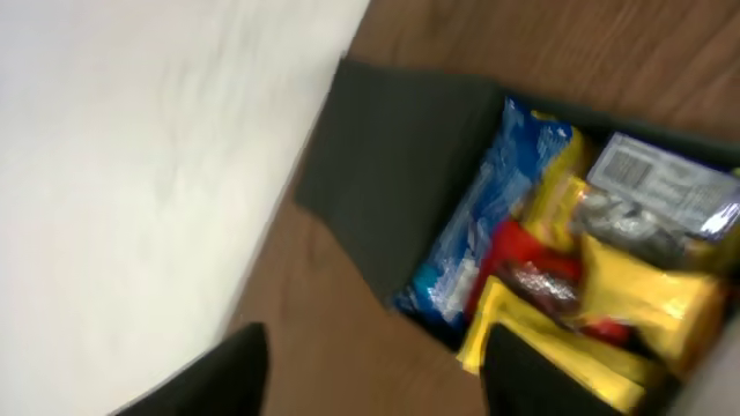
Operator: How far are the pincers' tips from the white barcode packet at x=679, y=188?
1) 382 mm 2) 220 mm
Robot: 2)
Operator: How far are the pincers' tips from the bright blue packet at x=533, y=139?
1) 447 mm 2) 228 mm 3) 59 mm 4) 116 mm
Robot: 2)
